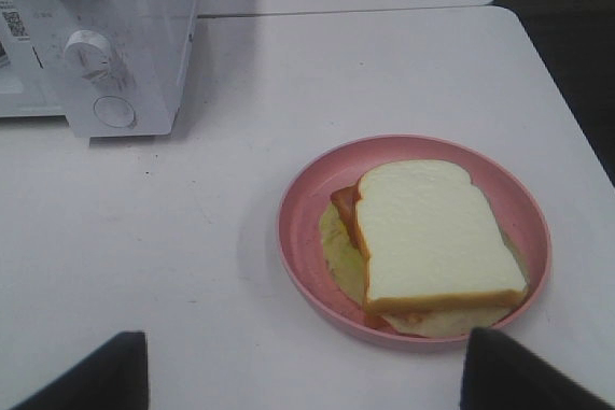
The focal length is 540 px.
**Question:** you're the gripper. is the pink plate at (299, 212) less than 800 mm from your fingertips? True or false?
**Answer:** true

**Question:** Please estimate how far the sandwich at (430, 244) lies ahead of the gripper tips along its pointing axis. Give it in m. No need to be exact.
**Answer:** 0.25

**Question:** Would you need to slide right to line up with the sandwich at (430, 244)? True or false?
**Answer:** true

